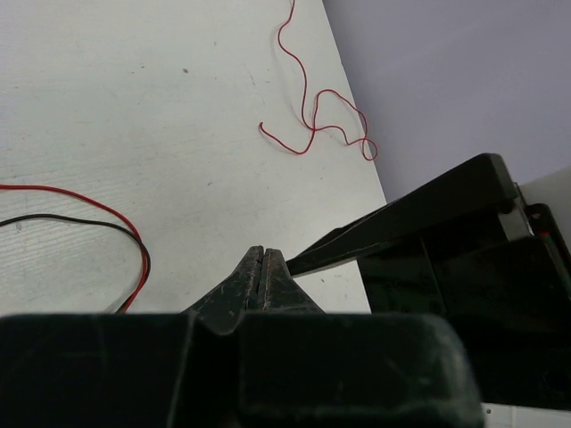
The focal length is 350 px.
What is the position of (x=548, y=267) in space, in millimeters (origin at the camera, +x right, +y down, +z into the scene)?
(102, 19, 131)

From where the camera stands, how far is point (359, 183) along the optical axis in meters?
0.67

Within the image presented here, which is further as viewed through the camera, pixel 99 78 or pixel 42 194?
pixel 99 78

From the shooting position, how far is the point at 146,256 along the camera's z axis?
350mm

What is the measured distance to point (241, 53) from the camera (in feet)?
1.64

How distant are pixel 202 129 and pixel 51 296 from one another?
0.24 meters

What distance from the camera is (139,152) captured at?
0.36m

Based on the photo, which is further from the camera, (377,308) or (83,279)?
(83,279)

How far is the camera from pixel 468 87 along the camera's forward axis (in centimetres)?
61.0

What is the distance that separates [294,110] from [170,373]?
562mm

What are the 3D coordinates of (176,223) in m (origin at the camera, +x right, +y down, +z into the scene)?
(-0.112, 0.007, 0.381)

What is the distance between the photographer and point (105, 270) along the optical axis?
321 millimetres

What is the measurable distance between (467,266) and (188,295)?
11.54 inches

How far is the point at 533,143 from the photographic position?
0.58 metres

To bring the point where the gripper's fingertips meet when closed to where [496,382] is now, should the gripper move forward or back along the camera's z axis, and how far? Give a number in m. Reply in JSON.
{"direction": "back", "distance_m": 0.019}

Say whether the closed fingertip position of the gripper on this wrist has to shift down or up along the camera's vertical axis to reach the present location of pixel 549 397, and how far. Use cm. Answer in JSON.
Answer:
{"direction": "down", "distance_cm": 4.6}

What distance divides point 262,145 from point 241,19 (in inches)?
7.64

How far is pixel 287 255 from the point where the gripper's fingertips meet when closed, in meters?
0.35

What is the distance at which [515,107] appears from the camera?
57.9cm

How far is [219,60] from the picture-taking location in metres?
0.47

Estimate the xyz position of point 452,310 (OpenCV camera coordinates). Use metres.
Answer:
(0.081, 0.043, 0.161)

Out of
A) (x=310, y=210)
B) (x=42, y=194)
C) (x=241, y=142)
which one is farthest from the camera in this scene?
(x=310, y=210)

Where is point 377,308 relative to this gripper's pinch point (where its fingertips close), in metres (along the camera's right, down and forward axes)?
(0.062, 0.036, 0.050)

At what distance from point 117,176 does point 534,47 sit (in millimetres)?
635

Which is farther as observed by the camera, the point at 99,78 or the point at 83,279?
the point at 99,78

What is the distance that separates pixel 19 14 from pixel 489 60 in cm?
65.0

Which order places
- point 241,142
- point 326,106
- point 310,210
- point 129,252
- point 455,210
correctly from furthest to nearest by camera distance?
point 326,106, point 310,210, point 241,142, point 129,252, point 455,210
